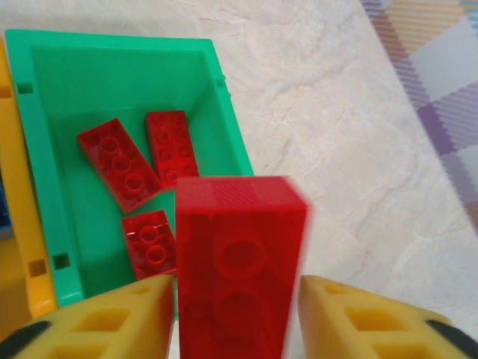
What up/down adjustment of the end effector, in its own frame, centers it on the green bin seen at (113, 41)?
up by 0.071 m
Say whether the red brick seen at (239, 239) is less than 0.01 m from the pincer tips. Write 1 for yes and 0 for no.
0
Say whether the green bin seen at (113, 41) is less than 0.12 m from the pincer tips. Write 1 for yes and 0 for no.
0
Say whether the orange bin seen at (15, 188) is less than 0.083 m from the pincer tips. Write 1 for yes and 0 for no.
0
